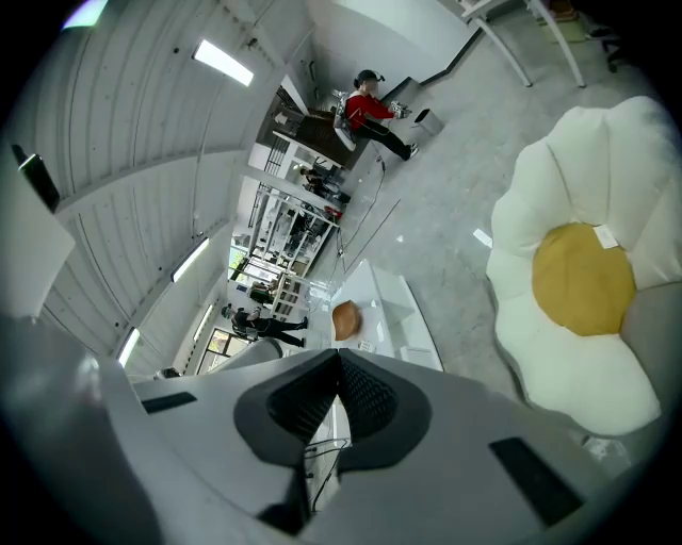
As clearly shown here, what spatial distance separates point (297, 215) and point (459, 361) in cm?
418.5

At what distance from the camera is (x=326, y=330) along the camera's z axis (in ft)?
8.35

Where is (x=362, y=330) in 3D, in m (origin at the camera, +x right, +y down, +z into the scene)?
(0.118, 0.309, 0.791)

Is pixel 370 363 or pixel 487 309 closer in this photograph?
pixel 370 363

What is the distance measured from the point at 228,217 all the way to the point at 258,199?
3.650 ft

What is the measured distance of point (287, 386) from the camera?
0.208ft

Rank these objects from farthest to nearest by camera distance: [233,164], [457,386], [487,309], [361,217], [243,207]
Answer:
[243,207]
[233,164]
[361,217]
[487,309]
[457,386]

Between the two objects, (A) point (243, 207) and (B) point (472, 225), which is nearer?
(B) point (472, 225)

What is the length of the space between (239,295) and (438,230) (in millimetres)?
5937

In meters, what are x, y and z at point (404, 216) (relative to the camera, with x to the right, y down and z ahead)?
(0.656, -0.544, 1.533)

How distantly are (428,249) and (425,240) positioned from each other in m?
0.10

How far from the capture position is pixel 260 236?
444.3 centimetres

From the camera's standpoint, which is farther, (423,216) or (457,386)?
(423,216)

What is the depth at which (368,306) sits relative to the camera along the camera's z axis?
0.83 meters

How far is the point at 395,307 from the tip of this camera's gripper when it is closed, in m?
0.86

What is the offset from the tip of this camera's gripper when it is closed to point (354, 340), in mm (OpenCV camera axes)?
(84, 320, 710)

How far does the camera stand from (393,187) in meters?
1.92

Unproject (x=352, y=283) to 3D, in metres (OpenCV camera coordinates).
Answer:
(0.084, 0.093, 1.089)

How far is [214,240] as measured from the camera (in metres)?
3.63

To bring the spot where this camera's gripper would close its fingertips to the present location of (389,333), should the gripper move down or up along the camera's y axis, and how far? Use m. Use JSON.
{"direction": "down", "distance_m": 0.214}

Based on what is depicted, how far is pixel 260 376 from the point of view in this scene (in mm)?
65

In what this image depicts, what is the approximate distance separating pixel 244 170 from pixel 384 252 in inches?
157.21

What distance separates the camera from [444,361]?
0.69 metres

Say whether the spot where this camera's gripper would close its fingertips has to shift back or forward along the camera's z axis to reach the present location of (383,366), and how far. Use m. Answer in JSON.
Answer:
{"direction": "back", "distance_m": 0.029}

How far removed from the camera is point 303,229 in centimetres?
417.2

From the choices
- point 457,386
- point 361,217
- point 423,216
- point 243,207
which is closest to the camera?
point 457,386

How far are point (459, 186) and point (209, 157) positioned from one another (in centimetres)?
388.7
